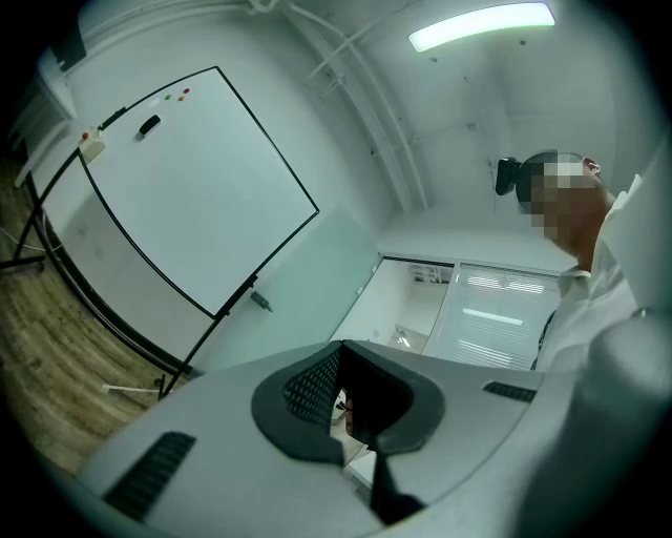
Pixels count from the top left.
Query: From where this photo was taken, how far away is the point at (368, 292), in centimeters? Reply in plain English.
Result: The point at (368, 292) is at a depth of 184.3 centimeters.
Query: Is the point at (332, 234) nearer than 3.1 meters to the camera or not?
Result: yes
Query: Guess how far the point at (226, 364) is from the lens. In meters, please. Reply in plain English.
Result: The distance between the lens and the point at (226, 364) is 1.072 meters.
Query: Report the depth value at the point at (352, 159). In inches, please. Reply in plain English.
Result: From the viewpoint of this photo, the point at (352, 159) is 73.4 inches away.
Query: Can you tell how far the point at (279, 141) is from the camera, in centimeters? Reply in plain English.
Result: In this image, the depth of the point at (279, 141) is roughly 128.1 centimeters.
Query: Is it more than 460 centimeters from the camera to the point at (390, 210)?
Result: no
